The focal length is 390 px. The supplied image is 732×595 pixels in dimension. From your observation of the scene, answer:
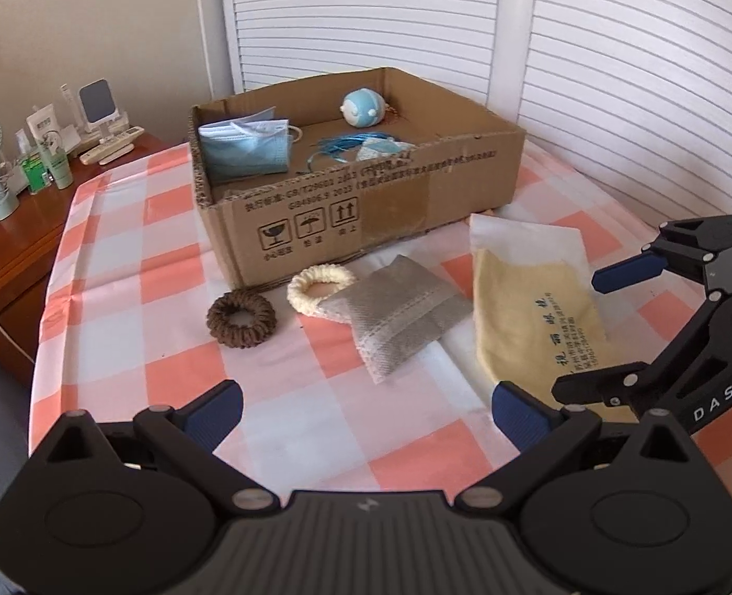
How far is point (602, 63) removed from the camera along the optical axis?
1.161 feet

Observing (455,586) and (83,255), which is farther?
(83,255)

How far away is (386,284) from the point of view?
240 millimetres

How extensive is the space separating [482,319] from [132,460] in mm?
204

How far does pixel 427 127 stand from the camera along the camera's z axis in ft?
1.35

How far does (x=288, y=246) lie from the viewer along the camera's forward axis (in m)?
0.25

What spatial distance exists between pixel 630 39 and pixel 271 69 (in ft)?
2.58

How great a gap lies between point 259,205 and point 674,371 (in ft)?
0.77

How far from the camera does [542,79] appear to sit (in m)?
0.42

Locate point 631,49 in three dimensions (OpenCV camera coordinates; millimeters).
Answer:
(320, -297, 313)

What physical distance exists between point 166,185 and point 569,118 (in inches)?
20.25

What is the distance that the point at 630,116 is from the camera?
0.37 m

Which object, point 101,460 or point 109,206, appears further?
point 109,206

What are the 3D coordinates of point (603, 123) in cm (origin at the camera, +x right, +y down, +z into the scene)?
(31.0, -22.6, 40.2)

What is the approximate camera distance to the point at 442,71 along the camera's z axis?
1.821 feet

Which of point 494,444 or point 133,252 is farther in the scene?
point 133,252

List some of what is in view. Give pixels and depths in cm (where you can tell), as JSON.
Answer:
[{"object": "cream scrunchie", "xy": [320, 289]}, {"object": "small plush", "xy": [364, 109], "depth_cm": 39.9}, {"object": "cardboard box", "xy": [372, 203], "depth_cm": 26.1}, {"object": "brown scrunchie", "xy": [241, 320], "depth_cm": 25.0}, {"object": "blue mask", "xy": [244, 150], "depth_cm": 32.0}, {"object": "grey pouch", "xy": [403, 318], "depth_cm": 22.5}]

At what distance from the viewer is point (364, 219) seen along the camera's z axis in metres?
0.27
